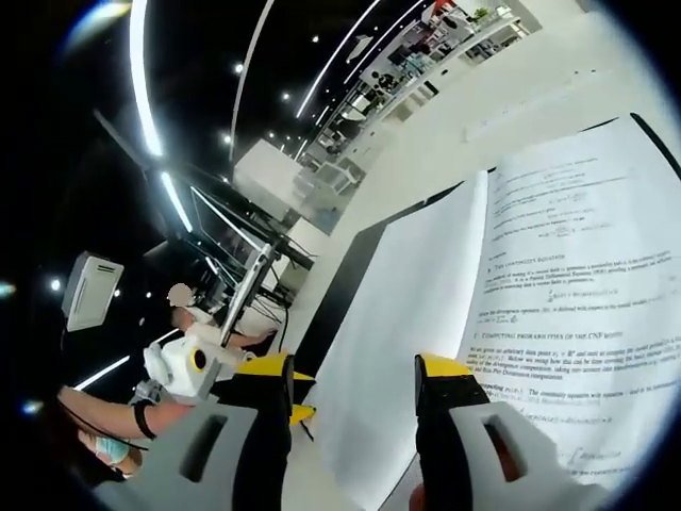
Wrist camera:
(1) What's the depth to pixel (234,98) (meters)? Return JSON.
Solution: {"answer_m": 2.57}
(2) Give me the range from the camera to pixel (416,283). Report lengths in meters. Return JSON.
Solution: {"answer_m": 0.20}
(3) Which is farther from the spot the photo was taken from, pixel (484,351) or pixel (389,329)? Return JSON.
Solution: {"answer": "pixel (389,329)"}
